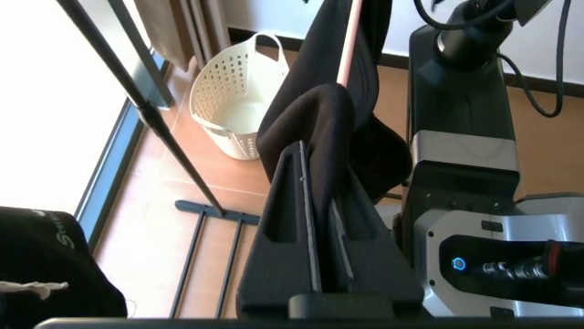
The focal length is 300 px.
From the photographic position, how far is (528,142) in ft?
4.53

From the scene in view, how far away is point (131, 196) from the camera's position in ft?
4.27

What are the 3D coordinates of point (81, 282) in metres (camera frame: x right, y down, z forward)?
(-0.326, 0.182, 0.457)

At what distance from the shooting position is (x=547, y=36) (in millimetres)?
1270

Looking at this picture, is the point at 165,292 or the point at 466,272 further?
the point at 165,292

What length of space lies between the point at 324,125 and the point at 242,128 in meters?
1.26

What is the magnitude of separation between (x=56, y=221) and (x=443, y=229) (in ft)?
2.08

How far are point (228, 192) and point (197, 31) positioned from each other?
0.73 metres

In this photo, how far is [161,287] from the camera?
1171 mm

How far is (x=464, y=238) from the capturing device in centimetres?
39.9

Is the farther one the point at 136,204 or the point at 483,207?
the point at 136,204

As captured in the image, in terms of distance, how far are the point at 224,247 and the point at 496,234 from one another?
1.04 metres

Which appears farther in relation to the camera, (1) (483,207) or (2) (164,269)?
(2) (164,269)

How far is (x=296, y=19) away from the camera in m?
1.36

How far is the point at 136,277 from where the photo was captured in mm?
1187

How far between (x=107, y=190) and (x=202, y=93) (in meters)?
0.59

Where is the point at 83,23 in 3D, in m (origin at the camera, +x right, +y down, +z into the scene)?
(-0.230, -0.161, 0.324)

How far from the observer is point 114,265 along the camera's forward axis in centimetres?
120.3

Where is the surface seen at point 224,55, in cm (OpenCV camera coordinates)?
(-26.5, -45.4, 119.1)

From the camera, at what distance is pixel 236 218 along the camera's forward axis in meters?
1.25

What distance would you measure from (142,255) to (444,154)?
121.5 centimetres
